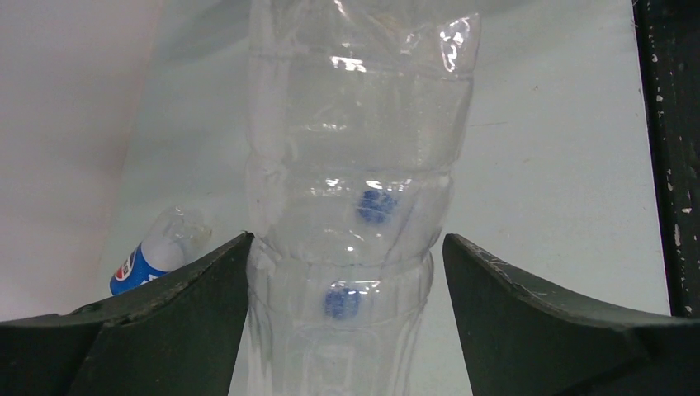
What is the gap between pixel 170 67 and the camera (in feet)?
2.015

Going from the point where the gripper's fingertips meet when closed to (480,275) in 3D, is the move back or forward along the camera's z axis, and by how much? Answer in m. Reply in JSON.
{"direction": "back", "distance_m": 0.044}

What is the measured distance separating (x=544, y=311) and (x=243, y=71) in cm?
51.9

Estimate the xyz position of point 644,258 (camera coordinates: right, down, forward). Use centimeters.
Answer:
(19.9, 4.1, 24.0)

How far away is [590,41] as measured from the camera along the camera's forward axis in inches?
11.45

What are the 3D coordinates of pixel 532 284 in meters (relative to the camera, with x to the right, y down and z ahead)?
(0.046, 0.022, 0.091)

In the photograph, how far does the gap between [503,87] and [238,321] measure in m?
0.296

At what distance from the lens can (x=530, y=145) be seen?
0.962ft

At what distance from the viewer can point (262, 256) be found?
0.139 meters

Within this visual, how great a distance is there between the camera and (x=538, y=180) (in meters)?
0.284

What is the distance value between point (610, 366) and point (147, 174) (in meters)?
0.634

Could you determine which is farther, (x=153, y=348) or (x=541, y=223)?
(x=541, y=223)

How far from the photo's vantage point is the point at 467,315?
11.6cm

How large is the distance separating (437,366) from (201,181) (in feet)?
1.252

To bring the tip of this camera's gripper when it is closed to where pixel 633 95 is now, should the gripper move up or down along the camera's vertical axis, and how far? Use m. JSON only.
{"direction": "up", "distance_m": 0.096}

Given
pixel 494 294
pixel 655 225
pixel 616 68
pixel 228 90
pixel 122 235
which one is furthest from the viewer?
pixel 122 235

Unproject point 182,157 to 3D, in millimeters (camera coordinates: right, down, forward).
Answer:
(-255, -62, 529)

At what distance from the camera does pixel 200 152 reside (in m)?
0.510

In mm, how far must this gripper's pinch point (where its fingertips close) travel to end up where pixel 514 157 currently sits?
210

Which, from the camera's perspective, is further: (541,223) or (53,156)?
(53,156)

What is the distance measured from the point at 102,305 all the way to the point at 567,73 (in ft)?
1.126

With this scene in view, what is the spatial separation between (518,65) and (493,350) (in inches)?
11.52

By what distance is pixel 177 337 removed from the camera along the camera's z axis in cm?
8.4

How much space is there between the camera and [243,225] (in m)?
0.430

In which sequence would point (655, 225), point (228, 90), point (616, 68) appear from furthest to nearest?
point (228, 90), point (616, 68), point (655, 225)

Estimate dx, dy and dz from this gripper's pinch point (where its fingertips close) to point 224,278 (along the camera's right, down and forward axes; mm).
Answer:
(-39, 8, -35)

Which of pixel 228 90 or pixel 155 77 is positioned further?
pixel 155 77
